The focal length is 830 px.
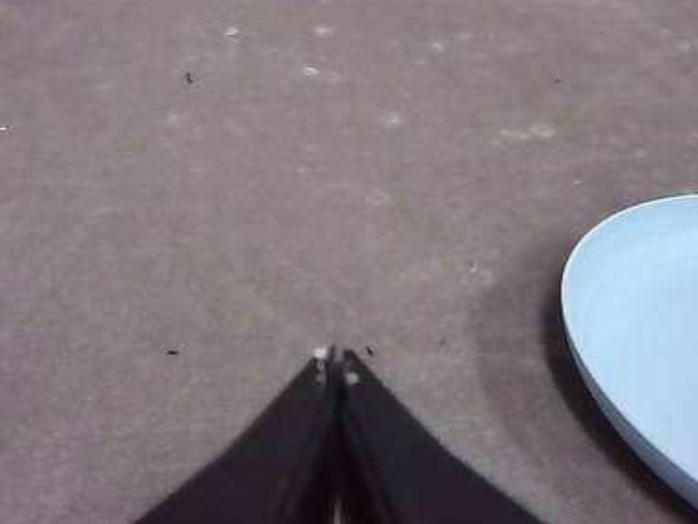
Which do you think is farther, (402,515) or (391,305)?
(391,305)

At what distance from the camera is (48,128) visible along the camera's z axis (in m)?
0.430

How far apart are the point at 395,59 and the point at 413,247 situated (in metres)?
0.215

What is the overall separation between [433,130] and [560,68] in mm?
138

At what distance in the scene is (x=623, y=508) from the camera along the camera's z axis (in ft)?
0.857

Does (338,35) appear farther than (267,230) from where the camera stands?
Yes

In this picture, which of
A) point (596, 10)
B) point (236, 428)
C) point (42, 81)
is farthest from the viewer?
point (596, 10)

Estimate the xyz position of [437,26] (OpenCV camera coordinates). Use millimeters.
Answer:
(65, -172, 597)

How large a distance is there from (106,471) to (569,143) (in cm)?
31.1

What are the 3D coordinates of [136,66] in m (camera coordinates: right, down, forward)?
(-0.131, -0.120, 0.503)

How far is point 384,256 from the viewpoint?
358 millimetres

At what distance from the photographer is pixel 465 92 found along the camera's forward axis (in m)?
0.506

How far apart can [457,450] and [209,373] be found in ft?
0.293

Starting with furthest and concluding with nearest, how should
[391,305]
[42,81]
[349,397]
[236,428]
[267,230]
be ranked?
[42,81], [267,230], [391,305], [236,428], [349,397]

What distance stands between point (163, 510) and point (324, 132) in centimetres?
37.6

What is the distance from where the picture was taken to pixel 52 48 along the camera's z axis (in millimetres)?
515

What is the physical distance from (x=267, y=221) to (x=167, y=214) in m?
0.045

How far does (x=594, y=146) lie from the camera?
0.458 m

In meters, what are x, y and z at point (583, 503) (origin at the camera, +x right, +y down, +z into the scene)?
(0.072, 0.074, 0.262)

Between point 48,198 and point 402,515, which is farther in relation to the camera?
point 48,198

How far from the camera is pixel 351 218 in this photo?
382mm

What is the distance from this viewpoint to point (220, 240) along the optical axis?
359 millimetres

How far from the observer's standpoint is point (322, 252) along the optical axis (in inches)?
14.07
